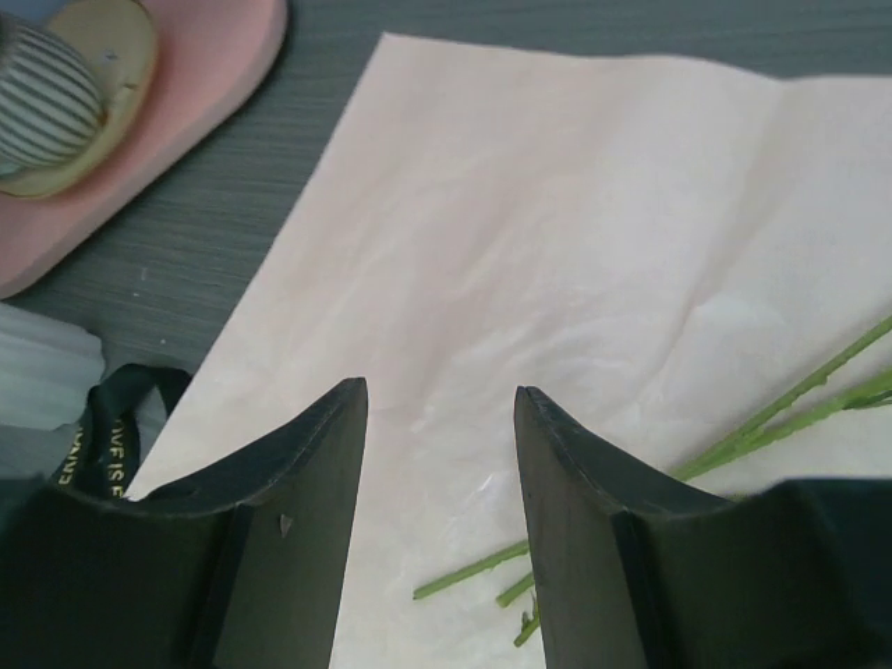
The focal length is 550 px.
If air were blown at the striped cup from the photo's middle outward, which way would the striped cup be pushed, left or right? Left
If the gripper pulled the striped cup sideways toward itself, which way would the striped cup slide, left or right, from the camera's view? Right
